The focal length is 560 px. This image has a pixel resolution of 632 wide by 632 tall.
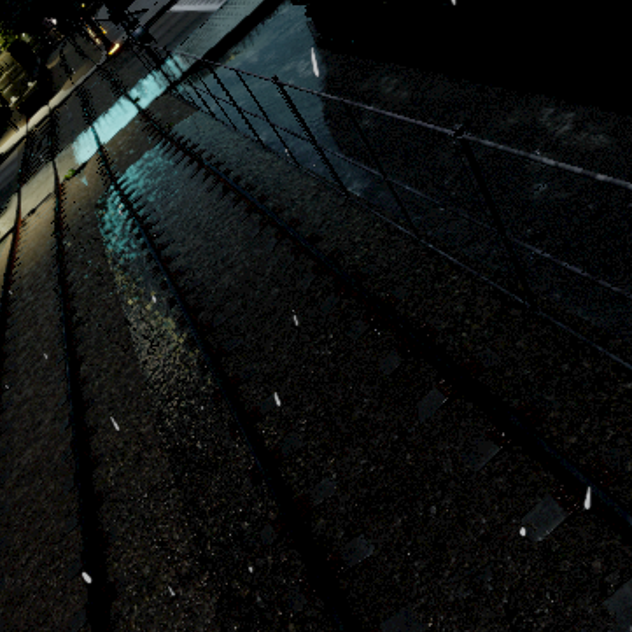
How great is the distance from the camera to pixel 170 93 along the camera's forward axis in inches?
833

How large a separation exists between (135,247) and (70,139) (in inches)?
750

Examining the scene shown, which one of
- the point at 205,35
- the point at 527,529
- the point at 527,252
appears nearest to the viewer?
the point at 527,529

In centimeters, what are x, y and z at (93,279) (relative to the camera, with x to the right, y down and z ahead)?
(-520, -84, 1276)

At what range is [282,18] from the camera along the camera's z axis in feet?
66.8

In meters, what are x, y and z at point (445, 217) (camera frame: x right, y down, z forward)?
(1.72, -1.30, 7.90)

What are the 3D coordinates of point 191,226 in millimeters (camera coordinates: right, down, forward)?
(-2582, -1804, 11477)

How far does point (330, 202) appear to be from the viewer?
9.20 m

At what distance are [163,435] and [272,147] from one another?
7153mm

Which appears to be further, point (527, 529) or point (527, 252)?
point (527, 252)

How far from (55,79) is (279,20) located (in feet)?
132

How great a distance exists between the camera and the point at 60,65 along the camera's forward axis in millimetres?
57214

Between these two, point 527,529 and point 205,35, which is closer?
point 527,529

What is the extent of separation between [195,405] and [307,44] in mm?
12998

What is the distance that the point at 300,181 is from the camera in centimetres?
1030

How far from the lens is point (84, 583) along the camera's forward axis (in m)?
6.20

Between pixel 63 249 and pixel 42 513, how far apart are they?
31.1 feet

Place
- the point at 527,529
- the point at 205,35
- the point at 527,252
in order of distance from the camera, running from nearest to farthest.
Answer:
the point at 527,529, the point at 527,252, the point at 205,35

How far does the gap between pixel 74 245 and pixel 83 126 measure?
15.3 meters

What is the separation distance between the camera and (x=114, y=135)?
21478 mm

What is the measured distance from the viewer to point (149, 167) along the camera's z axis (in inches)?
629

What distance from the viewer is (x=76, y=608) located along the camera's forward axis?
6.01 metres
